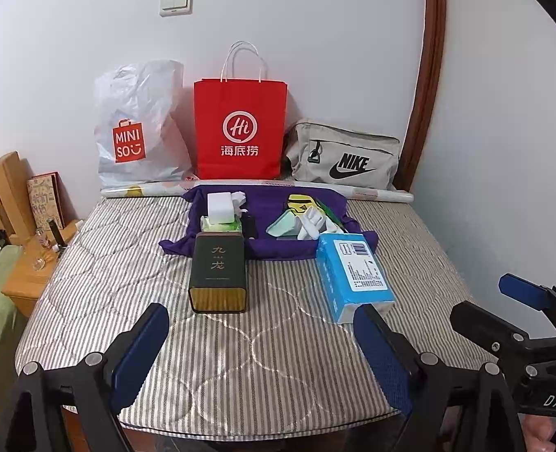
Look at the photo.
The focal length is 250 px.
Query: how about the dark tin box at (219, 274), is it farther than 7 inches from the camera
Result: Yes
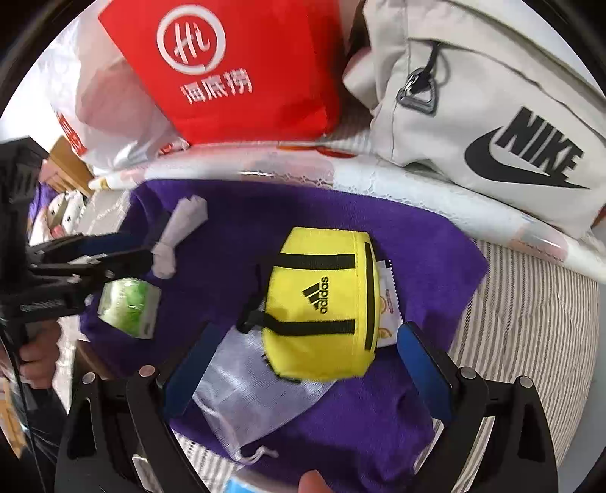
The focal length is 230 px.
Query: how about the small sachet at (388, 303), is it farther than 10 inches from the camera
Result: No
